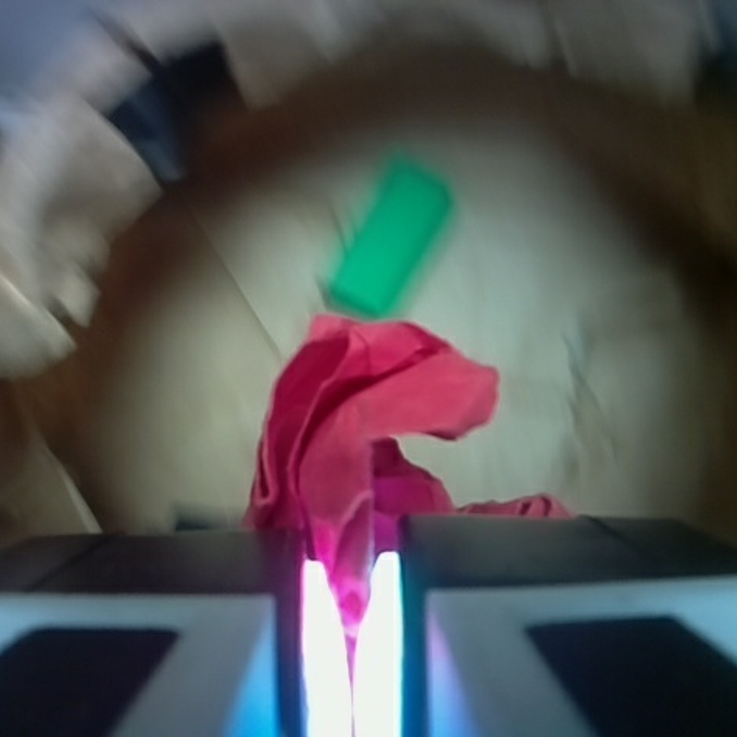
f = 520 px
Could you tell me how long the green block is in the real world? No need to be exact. 0.07 m
